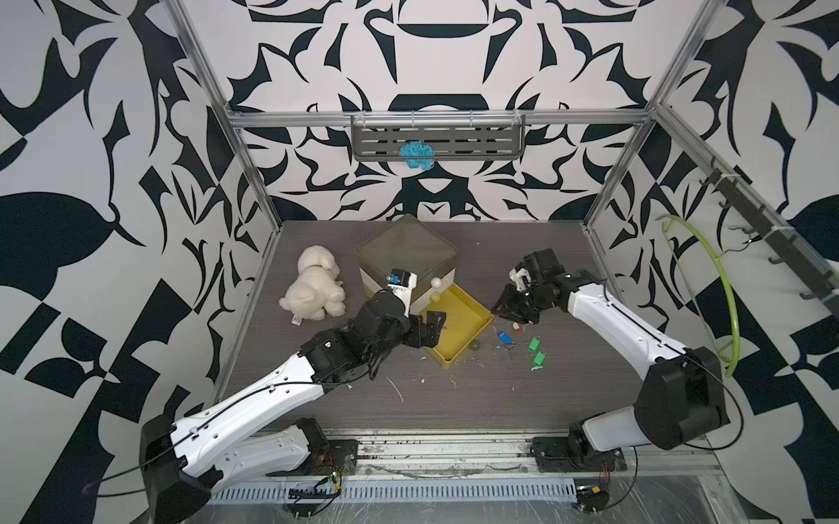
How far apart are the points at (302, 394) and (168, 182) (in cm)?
61.4
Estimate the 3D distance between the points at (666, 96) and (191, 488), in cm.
126.8
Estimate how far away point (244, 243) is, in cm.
106.9
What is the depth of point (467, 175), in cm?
112.6
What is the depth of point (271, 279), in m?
1.08
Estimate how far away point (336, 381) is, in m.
0.49
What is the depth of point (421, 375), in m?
0.87
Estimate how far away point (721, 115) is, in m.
0.74
